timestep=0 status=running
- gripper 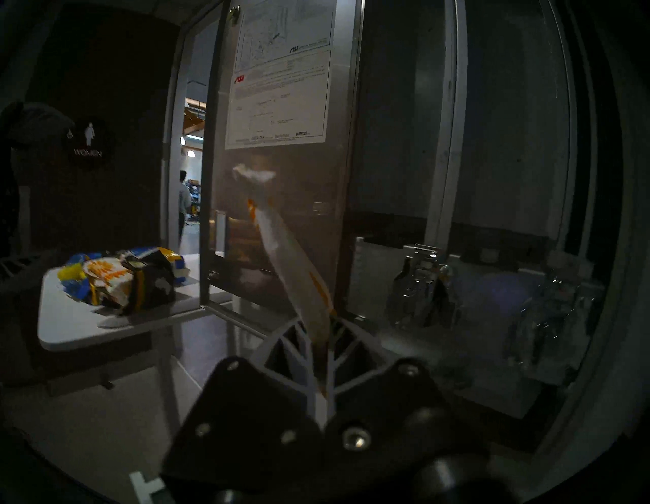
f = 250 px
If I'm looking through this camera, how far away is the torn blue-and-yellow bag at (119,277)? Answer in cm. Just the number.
40.1
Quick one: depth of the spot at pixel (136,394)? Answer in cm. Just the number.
134.6
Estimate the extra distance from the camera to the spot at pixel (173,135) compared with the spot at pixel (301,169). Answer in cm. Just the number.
119.1
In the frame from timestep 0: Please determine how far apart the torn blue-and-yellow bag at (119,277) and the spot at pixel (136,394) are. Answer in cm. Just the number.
152.3
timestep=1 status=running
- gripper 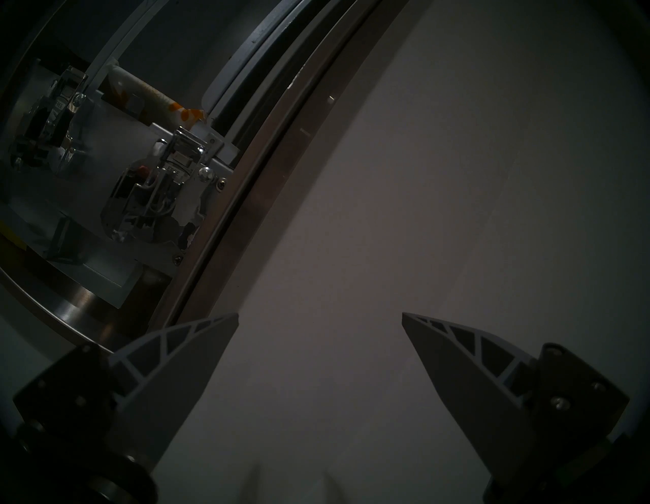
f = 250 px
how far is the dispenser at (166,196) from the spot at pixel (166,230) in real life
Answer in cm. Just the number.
2.6
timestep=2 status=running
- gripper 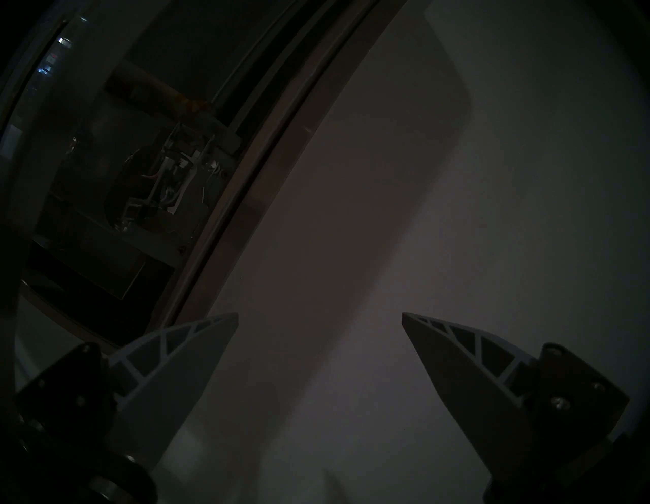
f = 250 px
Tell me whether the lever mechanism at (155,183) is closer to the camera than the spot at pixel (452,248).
Yes
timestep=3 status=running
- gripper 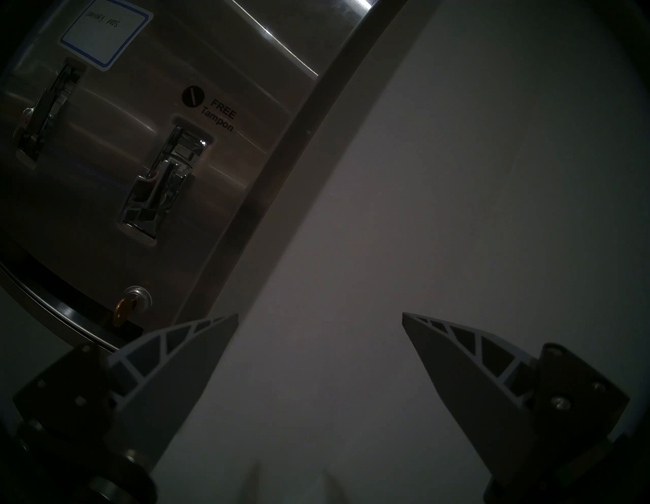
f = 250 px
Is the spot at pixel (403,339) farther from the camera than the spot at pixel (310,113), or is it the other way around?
spot at pixel (403,339)
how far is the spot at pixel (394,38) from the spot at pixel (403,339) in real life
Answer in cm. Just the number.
35.9
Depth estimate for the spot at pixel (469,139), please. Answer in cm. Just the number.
28.6
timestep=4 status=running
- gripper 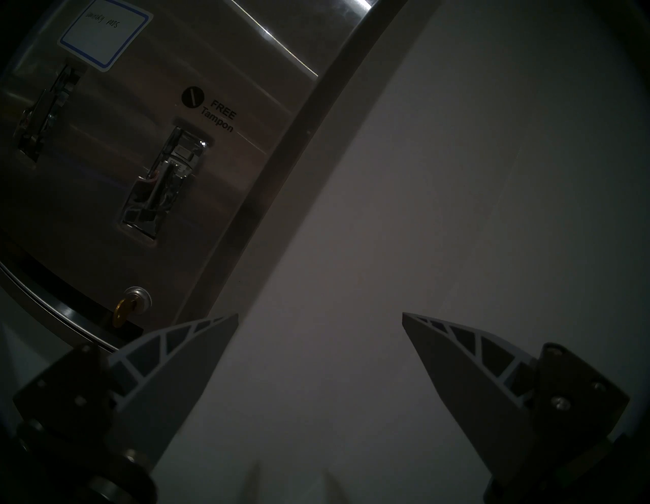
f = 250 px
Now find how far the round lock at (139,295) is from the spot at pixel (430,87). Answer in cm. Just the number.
36.6
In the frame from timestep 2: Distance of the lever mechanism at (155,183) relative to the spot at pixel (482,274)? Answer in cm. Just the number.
37.3
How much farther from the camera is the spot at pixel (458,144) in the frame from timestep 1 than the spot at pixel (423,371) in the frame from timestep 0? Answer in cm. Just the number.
21.5
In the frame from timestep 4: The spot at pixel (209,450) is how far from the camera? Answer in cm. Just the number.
26.6
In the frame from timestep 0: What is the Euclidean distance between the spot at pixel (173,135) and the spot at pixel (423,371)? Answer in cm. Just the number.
196.8
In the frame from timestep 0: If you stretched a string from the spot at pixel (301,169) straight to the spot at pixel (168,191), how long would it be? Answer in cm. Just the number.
162.3
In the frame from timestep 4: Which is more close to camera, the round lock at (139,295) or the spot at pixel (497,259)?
round lock at (139,295)
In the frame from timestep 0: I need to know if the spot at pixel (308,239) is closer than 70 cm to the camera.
Yes
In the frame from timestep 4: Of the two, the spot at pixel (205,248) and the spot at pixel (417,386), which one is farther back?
spot at pixel (417,386)
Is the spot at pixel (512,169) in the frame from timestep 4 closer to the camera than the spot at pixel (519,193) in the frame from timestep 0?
No
